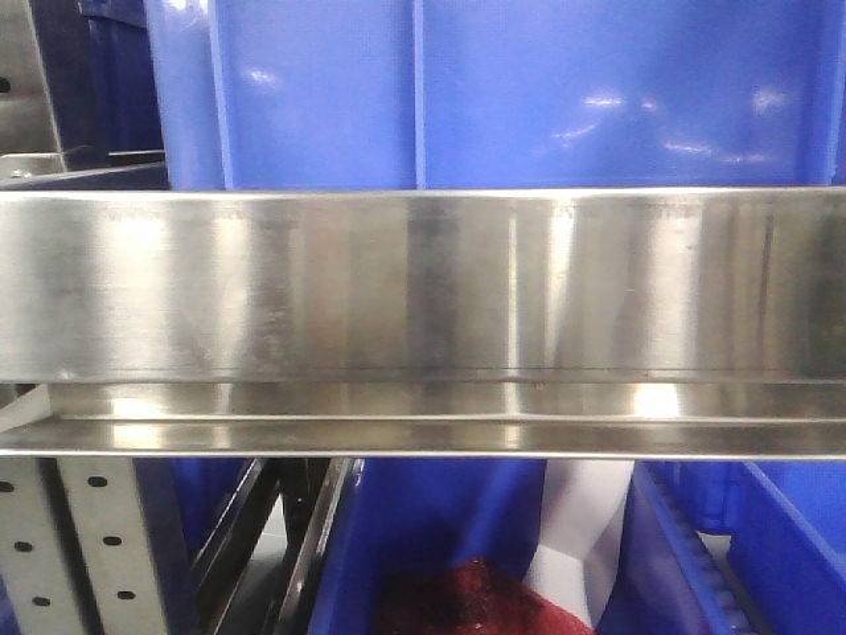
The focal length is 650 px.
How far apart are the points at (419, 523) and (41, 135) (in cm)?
67.4
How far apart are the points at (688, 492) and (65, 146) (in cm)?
93.4
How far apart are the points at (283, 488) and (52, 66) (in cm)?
100.1
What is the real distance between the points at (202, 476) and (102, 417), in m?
0.681
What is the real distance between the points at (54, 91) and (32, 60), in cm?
1.7
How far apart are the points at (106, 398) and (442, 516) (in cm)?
65.7
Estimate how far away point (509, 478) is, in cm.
84.2
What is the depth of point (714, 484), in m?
0.918
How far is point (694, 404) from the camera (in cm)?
26.9
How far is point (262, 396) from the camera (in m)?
0.272
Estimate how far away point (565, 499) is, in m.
0.828
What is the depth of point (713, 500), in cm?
92.2
